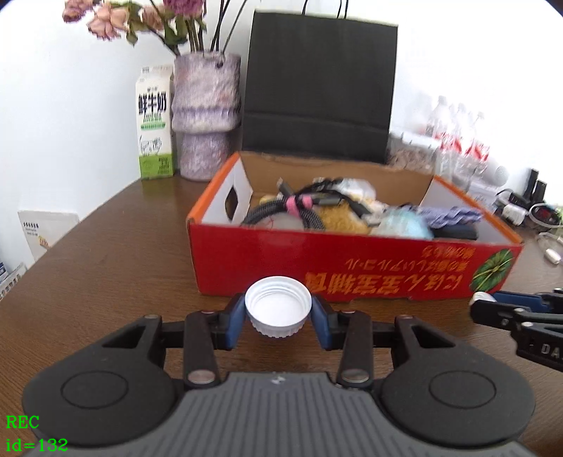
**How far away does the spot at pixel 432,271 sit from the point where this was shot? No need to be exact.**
8 inches

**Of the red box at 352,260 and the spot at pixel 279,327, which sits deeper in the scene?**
The red box at 352,260

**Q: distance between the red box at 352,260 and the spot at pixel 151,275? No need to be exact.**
7 inches

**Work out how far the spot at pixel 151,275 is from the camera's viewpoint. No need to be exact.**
9 inches

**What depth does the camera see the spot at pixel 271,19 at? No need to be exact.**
13 inches

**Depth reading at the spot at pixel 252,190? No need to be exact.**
16 inches

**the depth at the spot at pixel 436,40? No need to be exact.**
15 inches

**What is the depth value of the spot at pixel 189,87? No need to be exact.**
15 inches

